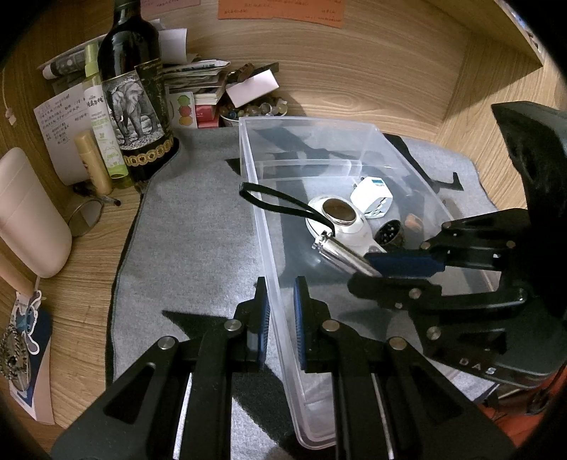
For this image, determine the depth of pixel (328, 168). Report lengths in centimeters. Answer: 26.5 cm
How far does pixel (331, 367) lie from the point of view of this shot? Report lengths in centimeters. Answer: 6.6 cm
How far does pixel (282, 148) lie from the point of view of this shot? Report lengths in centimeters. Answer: 23.2 cm
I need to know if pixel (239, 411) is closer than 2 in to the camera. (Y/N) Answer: N
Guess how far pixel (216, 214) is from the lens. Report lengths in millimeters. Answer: 215 mm
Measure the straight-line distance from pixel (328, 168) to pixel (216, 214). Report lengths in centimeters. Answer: 14.9 cm
